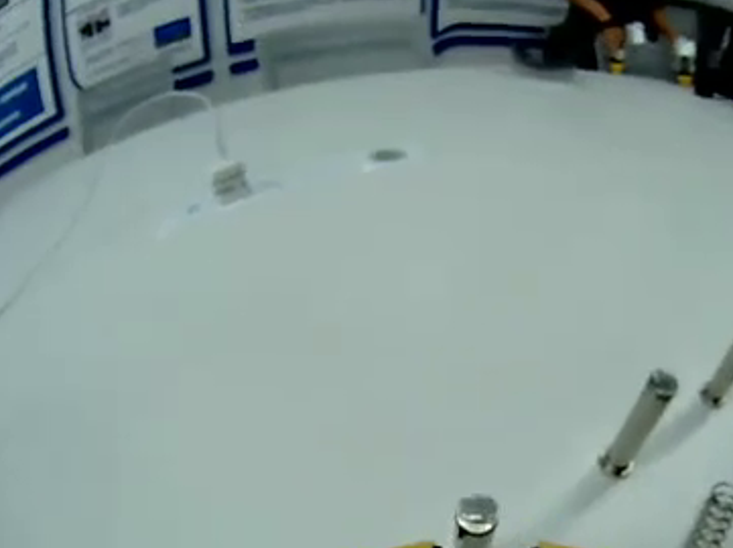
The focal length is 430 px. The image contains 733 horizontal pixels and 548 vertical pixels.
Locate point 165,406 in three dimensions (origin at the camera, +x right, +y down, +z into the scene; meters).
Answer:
(-0.115, 0.066, 0.212)

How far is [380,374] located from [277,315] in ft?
0.27

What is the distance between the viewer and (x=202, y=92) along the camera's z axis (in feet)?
5.96

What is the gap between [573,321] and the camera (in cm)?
22.7

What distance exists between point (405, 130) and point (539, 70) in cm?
55.8

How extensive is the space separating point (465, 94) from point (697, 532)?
75.3 centimetres

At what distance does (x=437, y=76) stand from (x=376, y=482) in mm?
934

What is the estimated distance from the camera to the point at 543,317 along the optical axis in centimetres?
23.2

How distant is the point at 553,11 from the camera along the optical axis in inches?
81.39

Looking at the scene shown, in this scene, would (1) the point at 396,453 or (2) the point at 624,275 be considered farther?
(2) the point at 624,275

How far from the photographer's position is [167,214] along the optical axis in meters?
0.42

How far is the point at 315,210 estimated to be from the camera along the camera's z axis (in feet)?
1.21

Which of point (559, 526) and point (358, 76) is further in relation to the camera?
point (358, 76)

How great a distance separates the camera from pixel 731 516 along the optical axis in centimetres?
10.8

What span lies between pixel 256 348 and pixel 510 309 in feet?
0.49

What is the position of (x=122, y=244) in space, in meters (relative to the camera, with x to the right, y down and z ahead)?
(-0.246, -0.038, 0.382)

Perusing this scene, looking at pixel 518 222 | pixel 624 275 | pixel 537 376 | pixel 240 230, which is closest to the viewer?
pixel 537 376

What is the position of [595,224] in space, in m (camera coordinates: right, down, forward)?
(0.185, -0.046, 0.318)

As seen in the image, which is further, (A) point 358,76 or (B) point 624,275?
(A) point 358,76

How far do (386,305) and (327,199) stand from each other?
161 mm

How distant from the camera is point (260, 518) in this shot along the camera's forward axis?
0.16m

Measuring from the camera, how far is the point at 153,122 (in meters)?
1.58

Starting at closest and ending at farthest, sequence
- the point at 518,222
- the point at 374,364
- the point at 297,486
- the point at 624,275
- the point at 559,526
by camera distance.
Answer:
the point at 559,526 → the point at 297,486 → the point at 374,364 → the point at 624,275 → the point at 518,222
